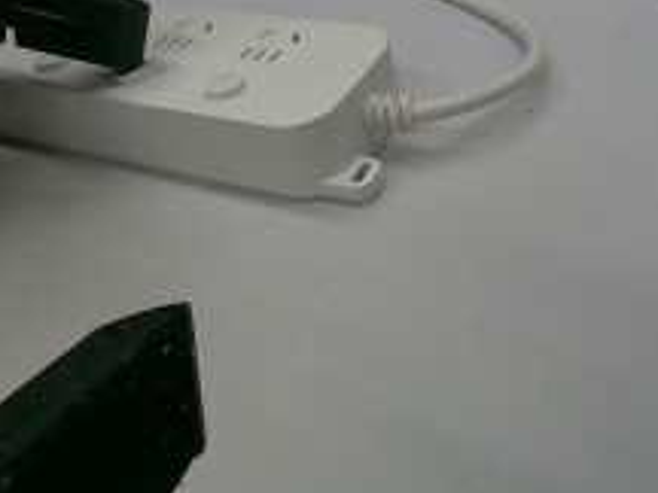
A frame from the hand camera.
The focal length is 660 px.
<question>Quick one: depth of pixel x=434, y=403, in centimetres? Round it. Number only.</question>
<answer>17</answer>
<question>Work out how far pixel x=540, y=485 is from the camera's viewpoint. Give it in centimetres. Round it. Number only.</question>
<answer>15</answer>
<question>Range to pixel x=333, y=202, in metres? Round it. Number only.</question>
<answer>0.23</answer>
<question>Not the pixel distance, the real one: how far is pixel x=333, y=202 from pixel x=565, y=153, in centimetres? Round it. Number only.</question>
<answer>8</answer>
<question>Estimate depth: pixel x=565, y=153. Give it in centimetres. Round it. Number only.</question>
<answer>22</answer>
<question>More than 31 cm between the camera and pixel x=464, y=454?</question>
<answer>no</answer>
